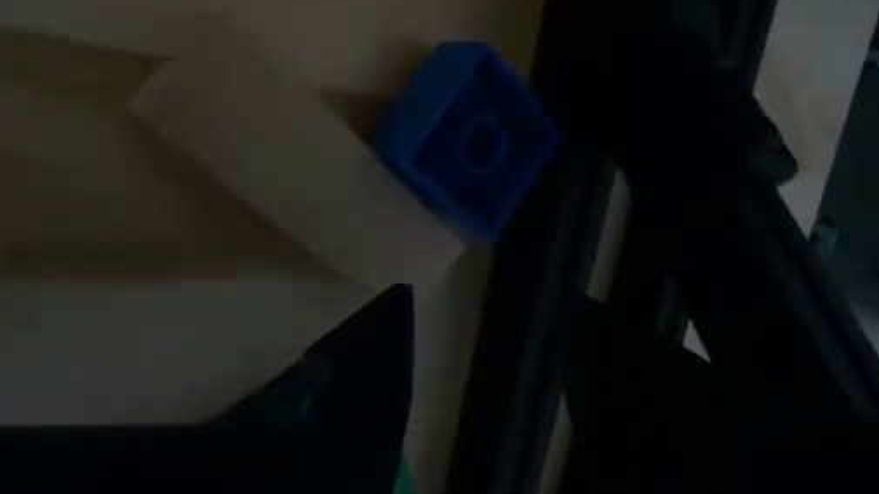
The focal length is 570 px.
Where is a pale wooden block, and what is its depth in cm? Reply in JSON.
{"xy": [241, 113], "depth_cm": 11.7}
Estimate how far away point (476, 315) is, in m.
0.166
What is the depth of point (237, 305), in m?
0.128
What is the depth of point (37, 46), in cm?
9.7
